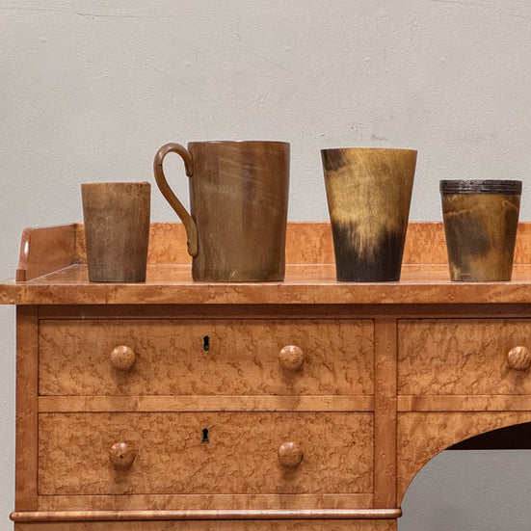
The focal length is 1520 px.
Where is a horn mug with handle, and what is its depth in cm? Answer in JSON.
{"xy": [232, 207], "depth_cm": 153.5}
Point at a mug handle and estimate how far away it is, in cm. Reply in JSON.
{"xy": [172, 197], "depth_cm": 154.1}
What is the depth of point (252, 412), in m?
1.517
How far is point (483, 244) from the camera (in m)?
1.546
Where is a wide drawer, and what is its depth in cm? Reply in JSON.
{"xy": [206, 358], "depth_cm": 151.3}
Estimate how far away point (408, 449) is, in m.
1.521
